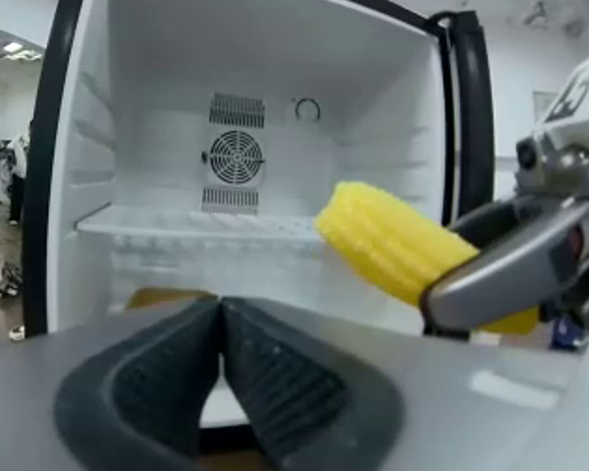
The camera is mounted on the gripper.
The camera is separated from the spot at pixel (449, 271) by 142 millimetres.
Comparing how far the spot at pixel (352, 157) and the spot at pixel (180, 165) are from the camera, the nearer is the spot at pixel (180, 165).
The spot at pixel (195, 25) is farther from the camera than the spot at pixel (335, 344) by 160 millimetres.
Straight-line distance, the spot at pixel (180, 165) to the spot at pixel (352, 157): 270 millimetres.
The range offset of the spot at pixel (28, 30) beyond the spot at pixel (273, 249) is 959 millimetres.
Straight-line distance, the spot at pixel (273, 249) to the spot at pixel (28, 30): 3277 millimetres.
The vector from the spot at pixel (335, 344) to the spot at pixel (449, 271) has a length of 94 millimetres.
